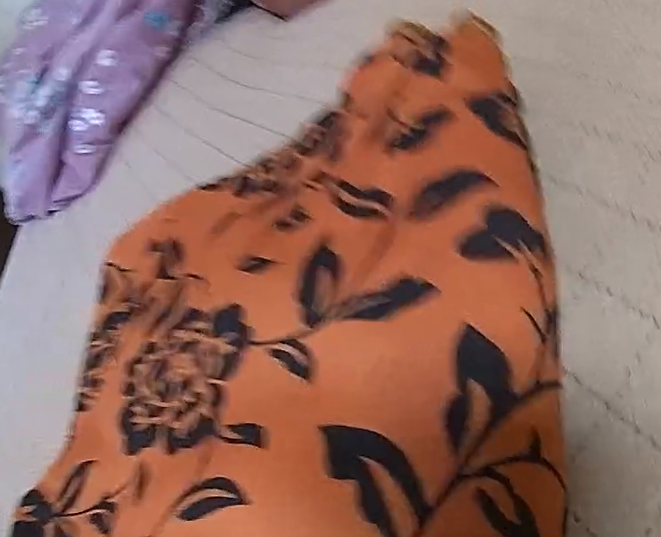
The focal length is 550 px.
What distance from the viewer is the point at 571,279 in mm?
181

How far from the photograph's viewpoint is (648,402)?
140 millimetres

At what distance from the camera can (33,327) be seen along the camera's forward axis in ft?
1.719

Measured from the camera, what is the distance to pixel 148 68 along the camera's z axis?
62.9 centimetres

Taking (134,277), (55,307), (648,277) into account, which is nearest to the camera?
(648,277)

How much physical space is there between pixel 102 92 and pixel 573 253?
1.947 feet

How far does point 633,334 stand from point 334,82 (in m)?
0.274

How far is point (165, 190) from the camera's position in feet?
1.500

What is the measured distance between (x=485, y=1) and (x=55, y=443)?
0.428m

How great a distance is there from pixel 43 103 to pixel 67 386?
0.432 metres

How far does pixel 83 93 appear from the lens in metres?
0.616

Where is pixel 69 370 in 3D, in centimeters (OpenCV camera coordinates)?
(-20.7, 7.5, 40.0)

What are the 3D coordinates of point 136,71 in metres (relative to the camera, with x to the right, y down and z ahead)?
(-0.217, -0.254, 0.621)

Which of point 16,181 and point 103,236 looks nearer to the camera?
point 103,236

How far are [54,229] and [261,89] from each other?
14.73 inches

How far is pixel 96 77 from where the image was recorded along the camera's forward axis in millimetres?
609

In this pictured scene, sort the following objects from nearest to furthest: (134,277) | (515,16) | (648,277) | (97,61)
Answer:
1. (648,277)
2. (515,16)
3. (134,277)
4. (97,61)

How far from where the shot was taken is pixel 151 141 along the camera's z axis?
0.559 m

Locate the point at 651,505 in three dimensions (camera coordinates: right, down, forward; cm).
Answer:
(9.2, 5.5, 12.4)

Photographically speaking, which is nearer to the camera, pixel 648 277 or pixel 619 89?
pixel 648 277

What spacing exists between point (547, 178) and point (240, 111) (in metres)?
0.297

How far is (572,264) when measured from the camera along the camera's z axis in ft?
0.605
